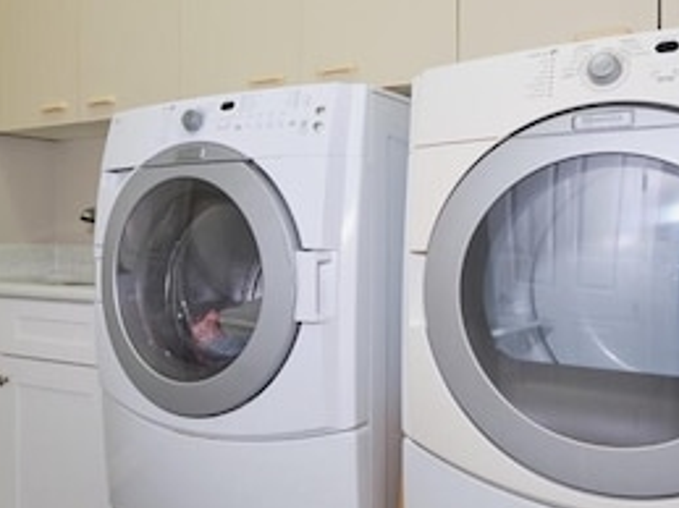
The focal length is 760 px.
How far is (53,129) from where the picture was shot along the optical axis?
255 centimetres

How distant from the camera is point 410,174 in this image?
125 centimetres

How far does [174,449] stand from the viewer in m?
1.45

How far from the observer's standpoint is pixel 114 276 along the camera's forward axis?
1.54 meters

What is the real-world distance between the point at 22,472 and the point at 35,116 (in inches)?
44.9

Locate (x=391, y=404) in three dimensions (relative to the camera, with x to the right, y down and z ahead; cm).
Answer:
(9, 28, 141)

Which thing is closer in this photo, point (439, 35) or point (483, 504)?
point (483, 504)

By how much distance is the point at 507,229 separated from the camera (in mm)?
1183

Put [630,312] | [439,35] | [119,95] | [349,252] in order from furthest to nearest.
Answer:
[119,95], [439,35], [349,252], [630,312]

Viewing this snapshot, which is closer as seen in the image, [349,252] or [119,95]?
[349,252]

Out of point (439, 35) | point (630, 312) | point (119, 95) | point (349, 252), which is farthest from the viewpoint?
point (119, 95)

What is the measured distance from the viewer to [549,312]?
117 centimetres

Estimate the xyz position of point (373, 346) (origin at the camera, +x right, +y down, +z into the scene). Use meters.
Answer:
(0.06, 0.17, 1.36)

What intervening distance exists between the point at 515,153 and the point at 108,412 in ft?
3.23

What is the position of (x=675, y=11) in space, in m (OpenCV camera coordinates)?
(0.66, -0.48, 1.58)

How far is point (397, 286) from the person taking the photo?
1.42 metres

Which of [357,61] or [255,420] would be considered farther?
[357,61]

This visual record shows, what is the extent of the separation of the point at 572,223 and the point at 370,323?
0.39 meters

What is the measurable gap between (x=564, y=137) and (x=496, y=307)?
0.90 ft

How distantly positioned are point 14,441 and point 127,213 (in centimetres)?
90

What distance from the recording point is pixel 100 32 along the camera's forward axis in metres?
2.30

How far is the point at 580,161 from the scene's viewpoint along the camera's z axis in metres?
1.12

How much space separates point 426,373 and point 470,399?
3.3 inches
